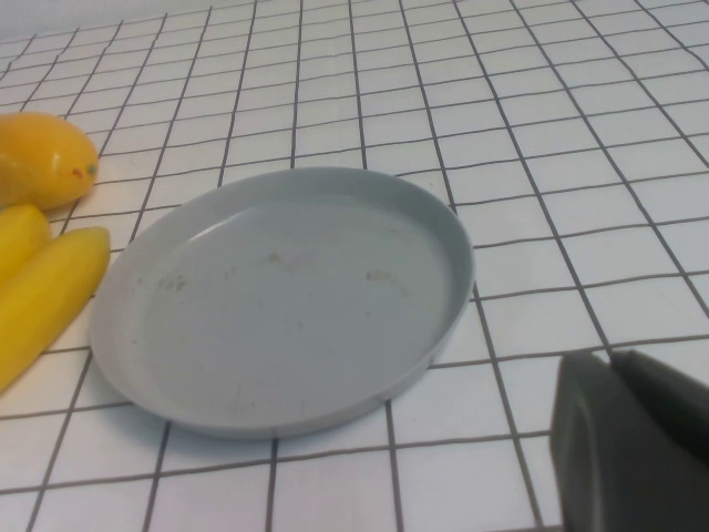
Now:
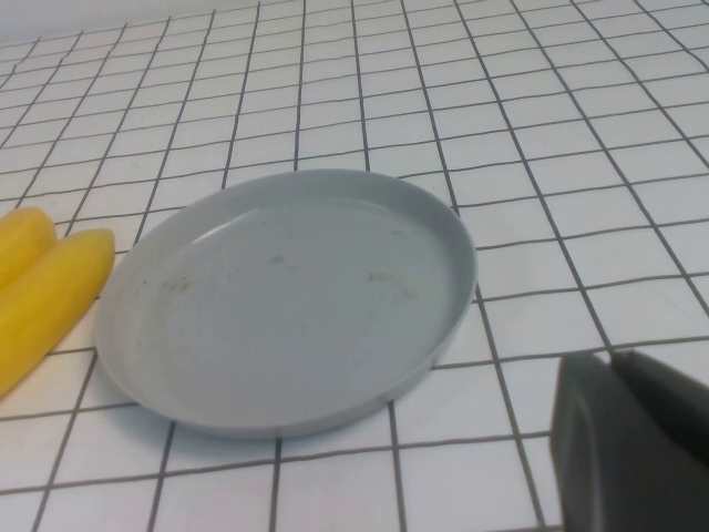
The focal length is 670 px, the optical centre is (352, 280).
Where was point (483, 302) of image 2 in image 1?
[481, 300]
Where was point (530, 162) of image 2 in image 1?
[527, 160]
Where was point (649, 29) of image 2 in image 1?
[647, 26]
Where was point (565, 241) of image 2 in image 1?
[563, 239]
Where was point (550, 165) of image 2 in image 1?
[547, 163]
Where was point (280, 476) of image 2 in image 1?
[277, 476]
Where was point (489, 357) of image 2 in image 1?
[486, 356]
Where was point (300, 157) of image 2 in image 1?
[297, 155]
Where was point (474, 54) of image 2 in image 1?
[472, 52]
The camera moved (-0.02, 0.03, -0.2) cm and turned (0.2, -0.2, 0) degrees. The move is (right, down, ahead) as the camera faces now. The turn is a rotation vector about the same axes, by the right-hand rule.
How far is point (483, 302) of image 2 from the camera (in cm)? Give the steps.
In image 1: (481, 300)
Lens distortion: small
With the camera's turn undone = (481, 300) rotated by (-0.2, 0.2, 0) degrees = (483, 302)
Parallax in x = 483 - 483 = 0 px, too small to triangulate
Depth by eye ~ 33.8 cm
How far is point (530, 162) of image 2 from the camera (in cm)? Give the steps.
In image 1: (527, 160)
Lens distortion: small
With the camera's turn undone = (527, 160) rotated by (-0.2, 0.2, 0) degrees = (529, 162)
Parallax in x = 529 - 530 = -1 px, too small to triangulate
Depth by eye ~ 43.3 cm
